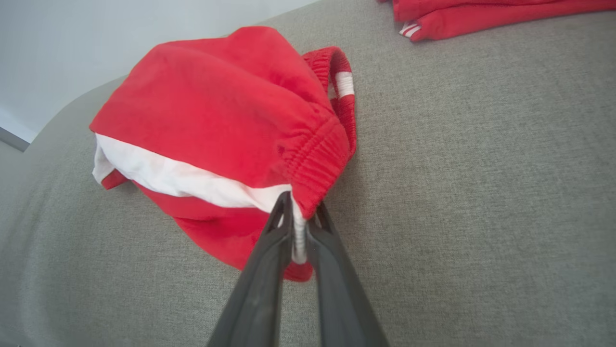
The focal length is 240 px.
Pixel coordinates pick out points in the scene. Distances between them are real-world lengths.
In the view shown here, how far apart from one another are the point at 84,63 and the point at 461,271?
94.1 cm

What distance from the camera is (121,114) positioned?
0.18 meters

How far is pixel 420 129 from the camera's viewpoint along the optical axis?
166 millimetres

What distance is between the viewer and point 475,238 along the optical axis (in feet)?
0.42

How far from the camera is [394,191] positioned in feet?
0.50

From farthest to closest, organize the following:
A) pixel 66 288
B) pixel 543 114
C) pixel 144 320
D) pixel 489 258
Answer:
pixel 66 288 → pixel 144 320 → pixel 543 114 → pixel 489 258

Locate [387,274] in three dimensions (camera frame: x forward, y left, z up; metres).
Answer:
(0.134, -0.046, -0.058)

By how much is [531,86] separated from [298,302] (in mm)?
212

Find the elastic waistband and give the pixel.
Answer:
(313, 159)

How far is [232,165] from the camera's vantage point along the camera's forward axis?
0.429ft

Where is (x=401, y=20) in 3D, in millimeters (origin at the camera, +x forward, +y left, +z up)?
(209, -85, 137)

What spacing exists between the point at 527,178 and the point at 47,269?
0.42m

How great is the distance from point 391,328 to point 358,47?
232 mm

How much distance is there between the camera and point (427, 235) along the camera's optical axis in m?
0.14

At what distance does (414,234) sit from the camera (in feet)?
0.45

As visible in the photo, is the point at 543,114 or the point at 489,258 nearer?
the point at 489,258

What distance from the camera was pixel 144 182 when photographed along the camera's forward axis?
0.525 feet

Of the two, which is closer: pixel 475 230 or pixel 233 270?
pixel 475 230
